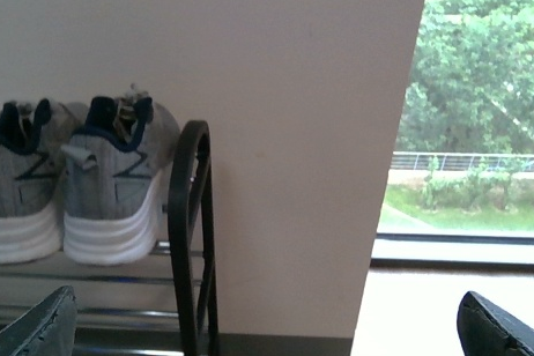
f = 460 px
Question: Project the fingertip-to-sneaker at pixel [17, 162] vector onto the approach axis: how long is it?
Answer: 10.1 in.

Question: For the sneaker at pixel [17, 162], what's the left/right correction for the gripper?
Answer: 7.0 in left.

